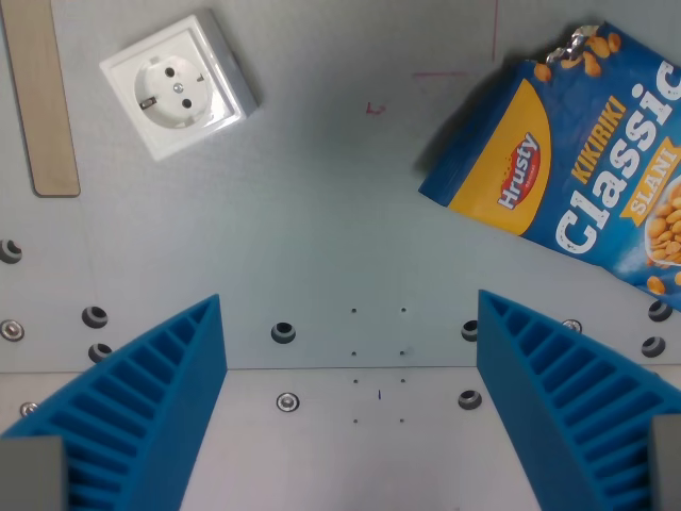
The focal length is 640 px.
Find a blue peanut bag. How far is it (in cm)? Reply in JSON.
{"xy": [580, 160], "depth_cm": 49.8}
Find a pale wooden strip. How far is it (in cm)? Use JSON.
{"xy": [45, 101], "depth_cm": 50.3}
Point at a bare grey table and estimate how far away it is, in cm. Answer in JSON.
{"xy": [341, 213], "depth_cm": 55.2}
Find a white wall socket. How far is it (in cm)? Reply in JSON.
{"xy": [179, 83], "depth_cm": 46.0}
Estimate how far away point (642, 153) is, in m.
0.494
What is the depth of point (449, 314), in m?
0.601
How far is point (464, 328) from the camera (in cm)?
60.8
